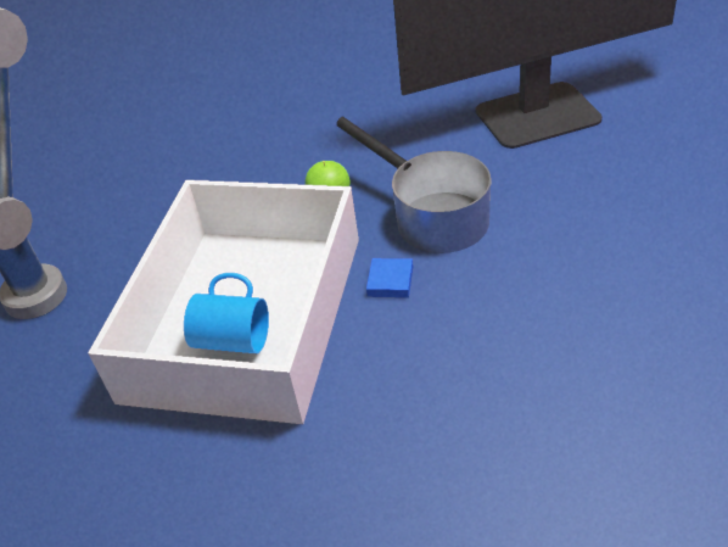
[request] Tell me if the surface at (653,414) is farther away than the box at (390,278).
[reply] no
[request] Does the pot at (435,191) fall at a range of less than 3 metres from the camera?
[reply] yes
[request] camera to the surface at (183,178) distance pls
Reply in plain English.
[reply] Looking through the camera, the surface at (183,178) is about 1.64 metres away.
